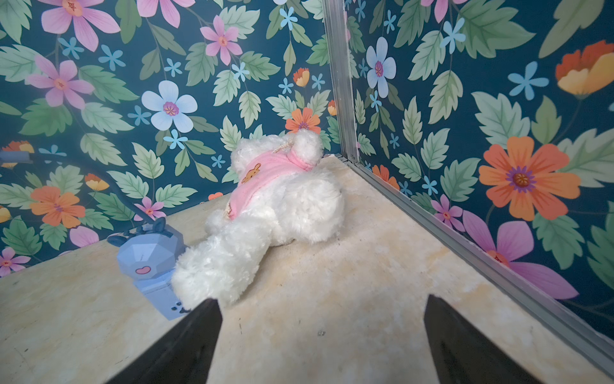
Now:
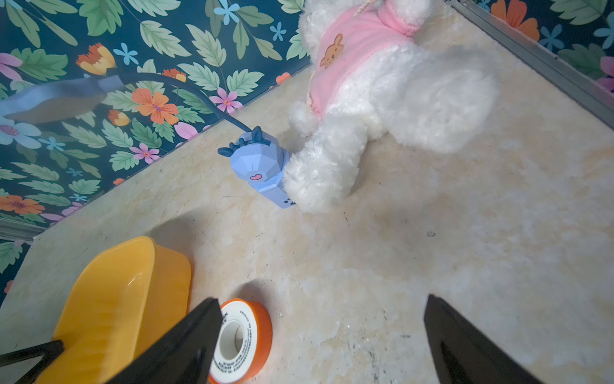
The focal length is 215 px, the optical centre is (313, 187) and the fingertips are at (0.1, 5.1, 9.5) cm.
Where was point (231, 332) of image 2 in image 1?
out of view
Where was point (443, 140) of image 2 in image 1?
[310, 227]
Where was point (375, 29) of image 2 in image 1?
[283, 162]
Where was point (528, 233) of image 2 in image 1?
[398, 323]
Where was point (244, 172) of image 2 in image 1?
[129, 263]
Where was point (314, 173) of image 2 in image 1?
[206, 262]
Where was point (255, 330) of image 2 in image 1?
out of view
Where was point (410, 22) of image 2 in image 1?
[306, 162]
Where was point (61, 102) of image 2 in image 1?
out of view
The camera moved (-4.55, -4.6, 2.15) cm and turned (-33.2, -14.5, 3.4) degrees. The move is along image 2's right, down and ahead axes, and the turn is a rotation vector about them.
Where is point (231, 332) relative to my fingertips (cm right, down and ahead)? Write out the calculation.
In image 1: out of view, so can't triangulate
Depth ≈ 23.3 cm
Right of the camera ≈ -8.9 cm
Down from the camera ≈ 14.7 cm
Offset = (right, down, depth) - fingertips = (-8.9, 14.7, 23.3) - (0.1, 5.1, 9.5) = (-9.0, 9.6, 13.8) cm
Is that point where the fingertips would close? no
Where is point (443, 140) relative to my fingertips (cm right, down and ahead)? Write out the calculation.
In image 1: (310, 227)
Lens distortion: small
Without the rotation = (310, 227) rotated by (33.2, 14.5, -3.4) degrees = (367, 94)
Disparity in x = 367 - 443 = -76 px
Pixels from centre = 367 - 313 = 54 px
Depth = (focal length · move right - pixels from centre · move ahead) / disparity = (215 · (-4.55) - 54 · 2.15) / (-76) = (-978.25 - 116.1) / (-76) = -1094.35 / (-76) = 14.4 cm
Right of the camera ≈ 8.7 cm
Down from the camera ≈ -2.9 cm
Offset = (right, down, depth) - fingertips = (8.7, -2.9, 14.4) - (0.1, 5.1, 9.5) = (8.6, -8.0, 4.9) cm
Is that point where the fingertips would close? no
